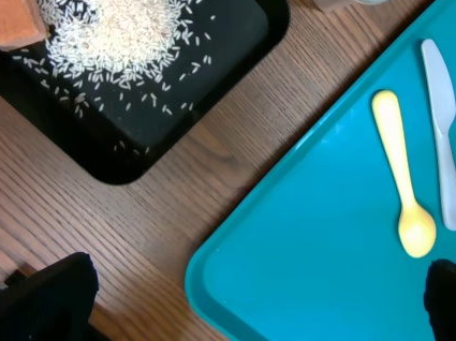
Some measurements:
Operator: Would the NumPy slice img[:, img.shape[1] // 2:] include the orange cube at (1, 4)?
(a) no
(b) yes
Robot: (a)
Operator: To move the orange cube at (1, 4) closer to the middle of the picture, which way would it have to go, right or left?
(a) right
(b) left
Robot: (a)
